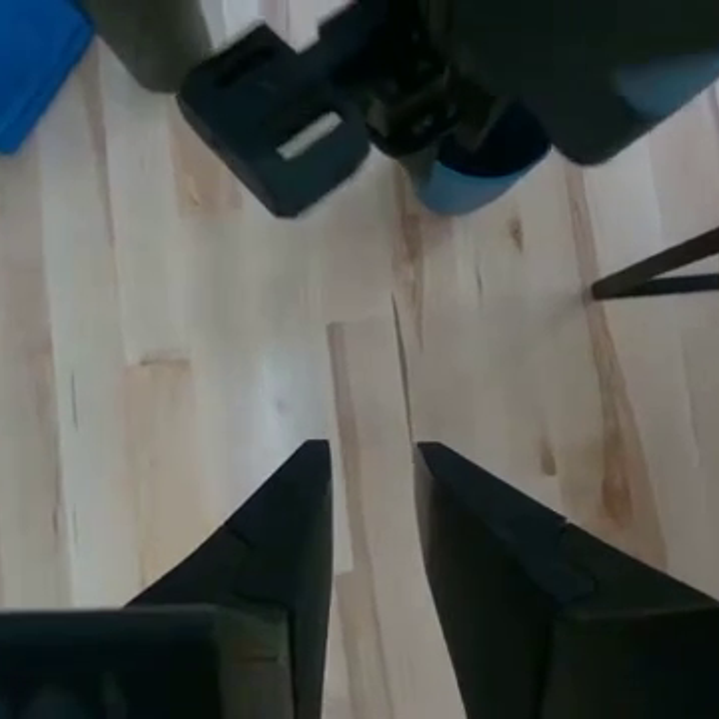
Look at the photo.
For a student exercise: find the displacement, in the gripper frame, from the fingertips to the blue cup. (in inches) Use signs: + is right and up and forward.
+2.3, +1.0, +9.5
